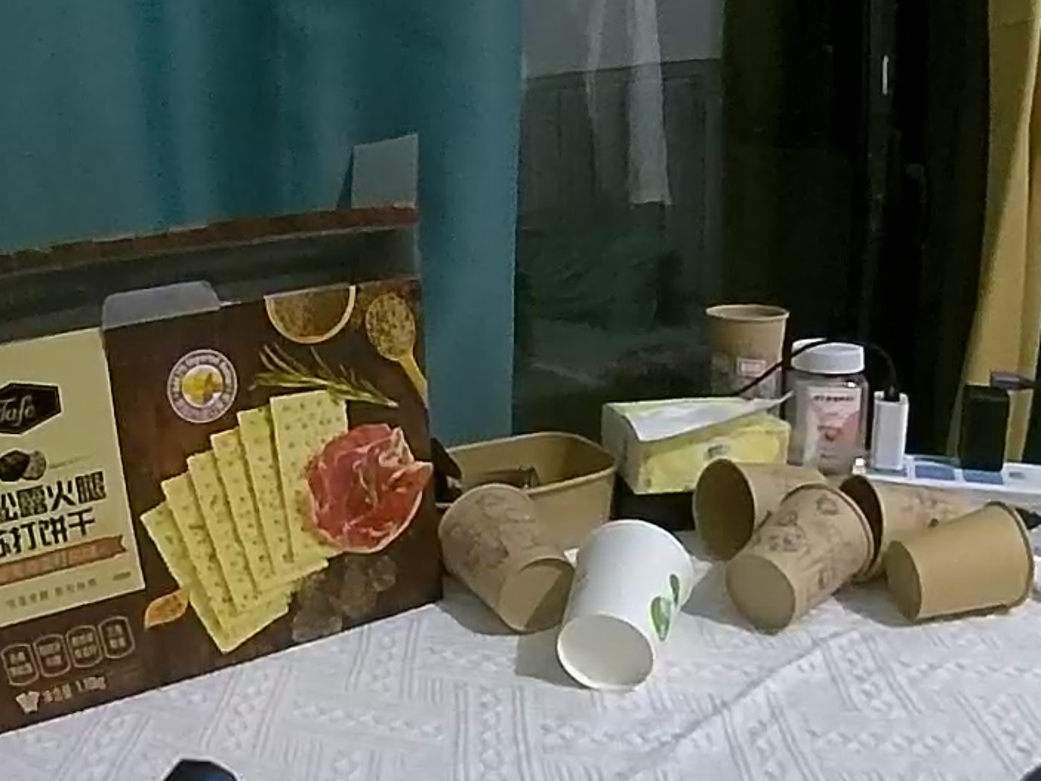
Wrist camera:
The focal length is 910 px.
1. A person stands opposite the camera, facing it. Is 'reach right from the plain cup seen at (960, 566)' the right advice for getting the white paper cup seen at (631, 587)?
yes
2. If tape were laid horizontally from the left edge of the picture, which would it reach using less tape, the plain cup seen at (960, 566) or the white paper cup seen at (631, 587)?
the white paper cup
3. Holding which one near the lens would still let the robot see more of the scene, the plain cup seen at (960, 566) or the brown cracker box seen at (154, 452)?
the plain cup
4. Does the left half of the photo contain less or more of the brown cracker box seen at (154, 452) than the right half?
more
